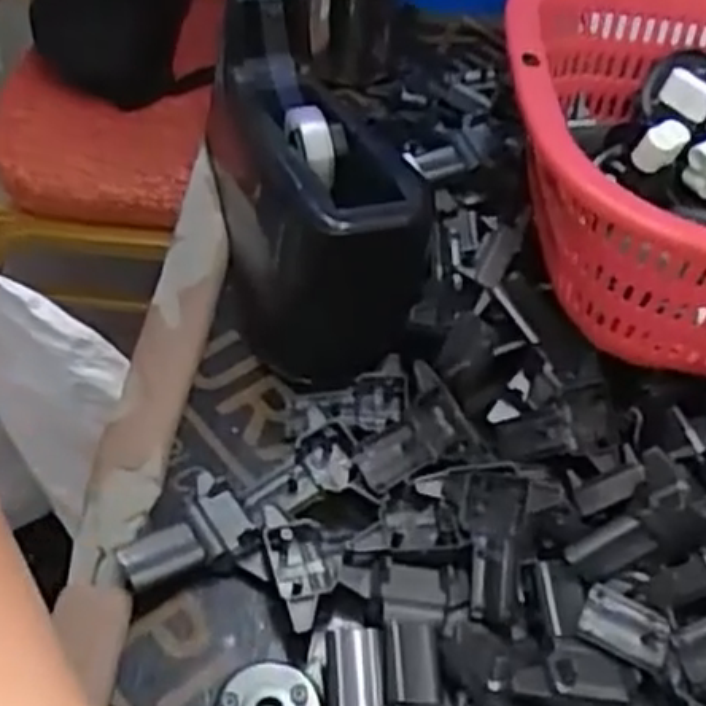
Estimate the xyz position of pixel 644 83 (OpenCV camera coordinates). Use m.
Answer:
(0.158, -0.146, 0.543)

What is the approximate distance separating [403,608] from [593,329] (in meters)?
0.141

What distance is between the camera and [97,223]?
3.361 ft

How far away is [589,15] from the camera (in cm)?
52.4

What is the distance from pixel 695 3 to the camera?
527 millimetres

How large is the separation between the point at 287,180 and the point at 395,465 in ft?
0.460

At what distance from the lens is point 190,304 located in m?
0.503

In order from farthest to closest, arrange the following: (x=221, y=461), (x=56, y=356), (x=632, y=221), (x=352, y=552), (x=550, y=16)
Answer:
(x=56, y=356) → (x=550, y=16) → (x=221, y=461) → (x=352, y=552) → (x=632, y=221)

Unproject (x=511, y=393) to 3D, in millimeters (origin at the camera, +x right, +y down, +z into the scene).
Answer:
(74, 19, 474)

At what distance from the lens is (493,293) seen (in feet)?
1.515

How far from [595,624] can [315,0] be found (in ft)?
1.367

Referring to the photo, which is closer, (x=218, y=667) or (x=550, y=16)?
(x=218, y=667)

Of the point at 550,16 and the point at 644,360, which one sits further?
the point at 550,16

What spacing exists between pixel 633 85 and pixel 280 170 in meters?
0.213

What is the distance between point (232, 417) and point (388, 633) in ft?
0.440

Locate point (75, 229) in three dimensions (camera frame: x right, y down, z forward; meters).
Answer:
(-0.288, -0.128, 1.028)

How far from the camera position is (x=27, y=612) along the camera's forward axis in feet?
0.982

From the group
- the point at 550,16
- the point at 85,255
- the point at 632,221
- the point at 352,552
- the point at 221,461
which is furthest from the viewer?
the point at 85,255

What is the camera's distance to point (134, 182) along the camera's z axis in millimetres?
1017

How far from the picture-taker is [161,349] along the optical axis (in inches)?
19.42

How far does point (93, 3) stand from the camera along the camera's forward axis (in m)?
1.220

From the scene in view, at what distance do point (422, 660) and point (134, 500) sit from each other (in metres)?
0.141

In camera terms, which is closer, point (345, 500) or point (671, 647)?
point (671, 647)
